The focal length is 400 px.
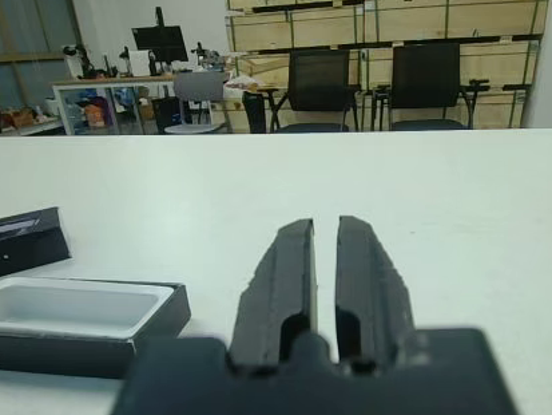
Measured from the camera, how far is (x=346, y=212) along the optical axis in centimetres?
33.4

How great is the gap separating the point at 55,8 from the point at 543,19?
15.183 ft

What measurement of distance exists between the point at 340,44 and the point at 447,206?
263.8 cm

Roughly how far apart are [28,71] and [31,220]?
4830 mm

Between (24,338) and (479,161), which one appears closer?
(24,338)

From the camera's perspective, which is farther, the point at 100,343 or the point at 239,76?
the point at 239,76

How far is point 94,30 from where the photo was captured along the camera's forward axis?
457.9cm

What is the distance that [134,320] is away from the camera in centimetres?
20.3

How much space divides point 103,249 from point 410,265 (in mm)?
226

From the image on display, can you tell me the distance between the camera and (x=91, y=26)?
15.026 feet

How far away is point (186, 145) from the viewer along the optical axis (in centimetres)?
65.3

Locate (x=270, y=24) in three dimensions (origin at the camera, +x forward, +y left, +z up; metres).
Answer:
(2.847, 0.027, 1.236)

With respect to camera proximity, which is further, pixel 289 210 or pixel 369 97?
pixel 369 97

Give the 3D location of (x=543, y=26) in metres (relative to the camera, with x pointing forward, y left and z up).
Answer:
(2.252, -1.566, 1.068)

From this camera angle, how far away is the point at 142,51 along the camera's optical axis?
3.515m

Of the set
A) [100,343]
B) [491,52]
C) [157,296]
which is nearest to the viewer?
[100,343]

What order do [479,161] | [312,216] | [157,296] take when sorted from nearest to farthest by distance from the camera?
[157,296] < [312,216] < [479,161]

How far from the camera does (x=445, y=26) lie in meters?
2.428

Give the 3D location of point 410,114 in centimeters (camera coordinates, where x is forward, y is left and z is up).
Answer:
(252.6, -86.6, 59.7)

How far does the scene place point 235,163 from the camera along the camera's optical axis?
0.524 m

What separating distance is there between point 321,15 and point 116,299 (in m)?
2.836

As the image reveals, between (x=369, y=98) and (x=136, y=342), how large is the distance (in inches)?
102.81

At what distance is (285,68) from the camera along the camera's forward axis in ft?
9.534
